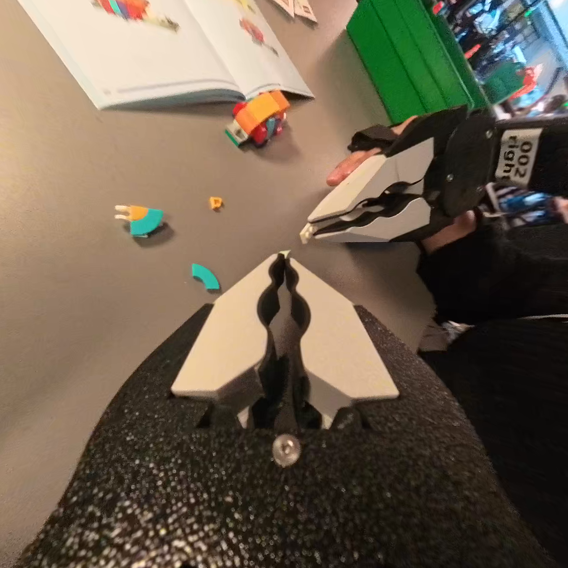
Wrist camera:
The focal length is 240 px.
**Question:** What's the distance from my viewpoint to the orange-red model @ <259, 118> (inches)?
**Answer:** 7.6 inches

**Question:** Estimate the real-world distance between the open booklet @ <153, 55> and the orange-red model @ <259, 118>. (in inches)
**Answer:** 3.2 inches

**Question:** From where the camera is, is point <41, 441> the more distant one compared to the teal-and-orange sub-build @ <141, 216>?
**Answer:** no

**Question:** Work out how far point <33, 47> is from the camera's viewpoint. (in inches)
**Answer:** 5.3 inches

**Question:** Measure the teal-and-orange sub-build @ <141, 216> to the tan plate @ <305, 233>, straight line. (in inches)
**Answer:** 3.9 inches

